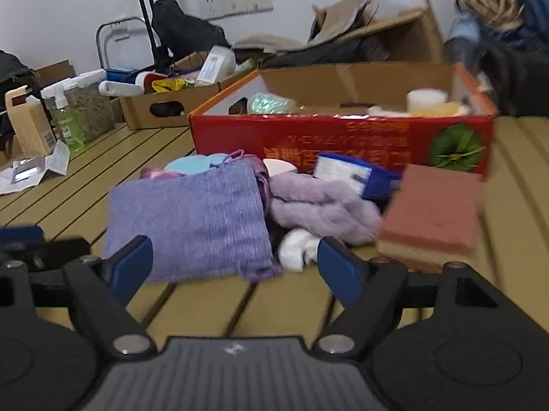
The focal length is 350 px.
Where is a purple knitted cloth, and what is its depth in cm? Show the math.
Location: (205, 224)
Edge pixels: (173, 178), (192, 278)
Span in pixels = √((192 - 173)² + (278 - 178)²) = 102 px
Physical span ≈ 8.1 cm
Depth = focal length · physical span / span in pixels = 350 · 8.1 / 102 = 27.8 cm
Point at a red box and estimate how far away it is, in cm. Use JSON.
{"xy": [327, 91], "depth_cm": 53.4}
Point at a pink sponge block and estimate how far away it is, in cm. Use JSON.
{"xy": [431, 226], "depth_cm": 20.8}
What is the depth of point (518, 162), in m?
0.293
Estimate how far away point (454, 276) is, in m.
0.077
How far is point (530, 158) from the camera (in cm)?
29.2
